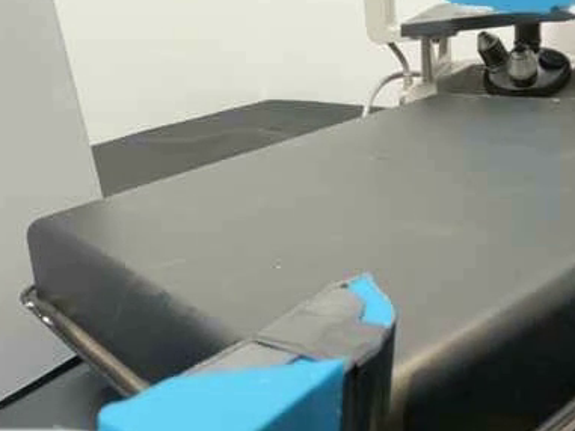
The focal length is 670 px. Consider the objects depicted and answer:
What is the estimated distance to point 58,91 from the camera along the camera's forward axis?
1.276 feet

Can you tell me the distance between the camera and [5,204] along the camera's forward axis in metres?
0.37

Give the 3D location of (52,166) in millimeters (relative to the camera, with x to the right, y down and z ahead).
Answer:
(-137, -28, 389)

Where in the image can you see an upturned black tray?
(467, 237)

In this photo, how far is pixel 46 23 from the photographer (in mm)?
380

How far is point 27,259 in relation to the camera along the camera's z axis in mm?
383

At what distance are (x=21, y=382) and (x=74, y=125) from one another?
0.15 meters

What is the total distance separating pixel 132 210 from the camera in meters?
0.33

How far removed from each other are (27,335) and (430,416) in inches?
11.75

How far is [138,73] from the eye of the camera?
1134mm

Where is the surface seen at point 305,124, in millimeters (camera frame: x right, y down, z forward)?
(27, -137, 1013)

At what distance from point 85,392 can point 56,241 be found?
0.311 feet

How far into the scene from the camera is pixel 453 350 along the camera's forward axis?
0.16m

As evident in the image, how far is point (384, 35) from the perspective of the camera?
24.09 inches

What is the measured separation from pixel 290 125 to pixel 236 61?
296 millimetres
